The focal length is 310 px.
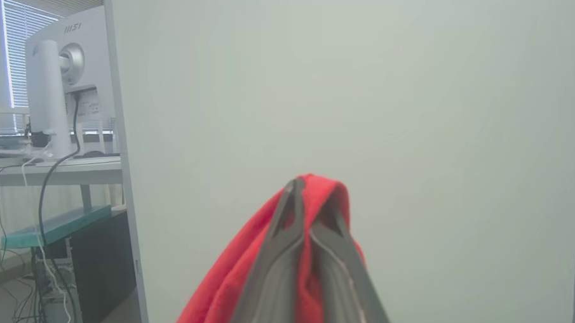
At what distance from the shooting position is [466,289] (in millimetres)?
563

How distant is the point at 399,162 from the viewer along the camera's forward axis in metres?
0.585

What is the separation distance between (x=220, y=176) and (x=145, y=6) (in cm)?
42.9

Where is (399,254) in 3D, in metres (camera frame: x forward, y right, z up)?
(0.602, 0.223, -0.186)

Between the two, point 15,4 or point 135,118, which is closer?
point 135,118

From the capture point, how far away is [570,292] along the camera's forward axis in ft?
1.642

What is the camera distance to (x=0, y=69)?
8.238 feet

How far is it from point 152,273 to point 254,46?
2.050ft

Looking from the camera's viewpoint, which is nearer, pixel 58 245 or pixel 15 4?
pixel 58 245

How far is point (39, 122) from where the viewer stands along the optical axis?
1074mm

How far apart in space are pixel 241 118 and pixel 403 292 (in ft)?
1.624

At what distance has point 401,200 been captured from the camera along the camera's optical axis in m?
0.592

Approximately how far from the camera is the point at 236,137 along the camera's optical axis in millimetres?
698

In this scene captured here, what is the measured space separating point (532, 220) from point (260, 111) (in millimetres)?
560

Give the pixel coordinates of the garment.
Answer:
(222,305)

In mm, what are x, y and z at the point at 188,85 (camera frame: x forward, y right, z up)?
(722, -222, 172)

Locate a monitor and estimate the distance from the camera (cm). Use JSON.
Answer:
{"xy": [58, 89], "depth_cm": 103.6}

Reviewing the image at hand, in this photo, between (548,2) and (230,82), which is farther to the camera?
(230,82)

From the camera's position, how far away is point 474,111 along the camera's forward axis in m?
0.529
